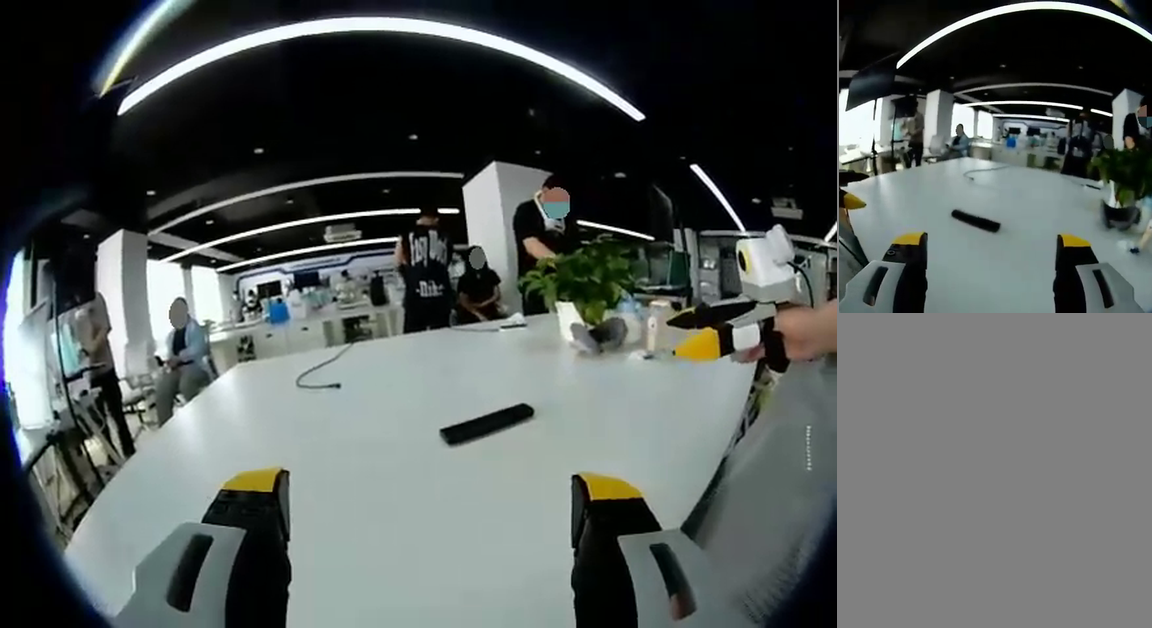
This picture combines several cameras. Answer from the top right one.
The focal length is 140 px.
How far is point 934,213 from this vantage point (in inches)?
14.47

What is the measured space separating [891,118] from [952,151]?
1.467m

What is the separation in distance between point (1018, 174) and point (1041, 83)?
341.8 centimetres

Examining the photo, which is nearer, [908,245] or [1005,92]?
[908,245]

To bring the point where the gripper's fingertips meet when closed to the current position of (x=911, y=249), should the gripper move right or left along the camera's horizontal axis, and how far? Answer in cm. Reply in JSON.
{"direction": "left", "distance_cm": 6.2}

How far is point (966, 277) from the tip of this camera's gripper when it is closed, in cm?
16.6

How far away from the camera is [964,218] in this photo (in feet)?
1.159

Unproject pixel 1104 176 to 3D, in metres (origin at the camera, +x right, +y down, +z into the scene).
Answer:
(0.443, 0.071, 0.426)

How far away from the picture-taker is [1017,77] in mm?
3221

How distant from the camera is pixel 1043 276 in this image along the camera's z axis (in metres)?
0.178

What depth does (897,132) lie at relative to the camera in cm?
159.7

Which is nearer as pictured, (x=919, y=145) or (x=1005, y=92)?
(x=919, y=145)

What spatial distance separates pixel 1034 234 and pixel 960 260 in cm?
20.3

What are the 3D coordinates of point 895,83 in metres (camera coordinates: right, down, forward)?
(-2.954, -2.296, 2.934)

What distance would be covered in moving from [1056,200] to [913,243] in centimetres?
58.0

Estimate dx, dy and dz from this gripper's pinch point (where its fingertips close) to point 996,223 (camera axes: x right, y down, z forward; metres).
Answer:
(-0.002, 0.111, 0.211)

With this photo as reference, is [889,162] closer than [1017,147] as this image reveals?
Yes

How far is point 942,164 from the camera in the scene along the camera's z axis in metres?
1.022

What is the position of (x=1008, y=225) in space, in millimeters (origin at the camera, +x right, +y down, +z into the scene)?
(39, 193, 355)

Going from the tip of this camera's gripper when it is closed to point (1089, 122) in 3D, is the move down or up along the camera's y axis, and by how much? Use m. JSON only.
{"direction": "up", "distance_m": 0.561}

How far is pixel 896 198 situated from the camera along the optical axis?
40.5 cm

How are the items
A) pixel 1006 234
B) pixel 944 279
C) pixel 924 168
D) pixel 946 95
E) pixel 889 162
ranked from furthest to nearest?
pixel 946 95
pixel 889 162
pixel 924 168
pixel 1006 234
pixel 944 279

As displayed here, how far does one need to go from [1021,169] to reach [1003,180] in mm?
332

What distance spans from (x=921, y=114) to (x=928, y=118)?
1755 millimetres

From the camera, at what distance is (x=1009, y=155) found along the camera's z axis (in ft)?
9.573

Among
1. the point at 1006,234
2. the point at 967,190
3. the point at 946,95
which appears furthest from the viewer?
the point at 946,95

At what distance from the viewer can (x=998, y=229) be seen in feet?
1.080
